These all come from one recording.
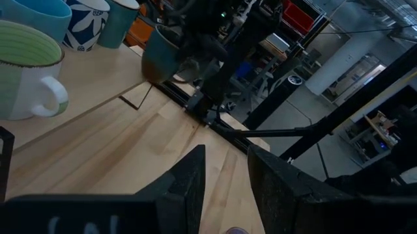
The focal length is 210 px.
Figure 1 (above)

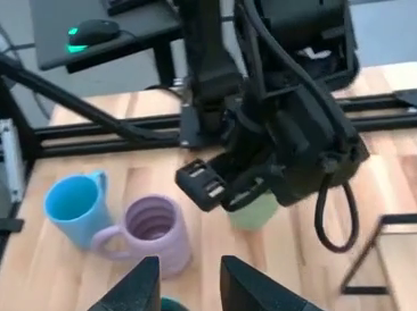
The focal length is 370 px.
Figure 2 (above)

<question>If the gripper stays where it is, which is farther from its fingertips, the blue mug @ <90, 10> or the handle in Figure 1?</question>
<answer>the blue mug</answer>
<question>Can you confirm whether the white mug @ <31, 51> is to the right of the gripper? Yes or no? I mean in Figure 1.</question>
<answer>no</answer>
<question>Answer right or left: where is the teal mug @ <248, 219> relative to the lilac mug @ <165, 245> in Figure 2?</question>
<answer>right</answer>
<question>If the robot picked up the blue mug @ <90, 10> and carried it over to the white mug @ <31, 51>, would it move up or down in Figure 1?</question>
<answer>down</answer>
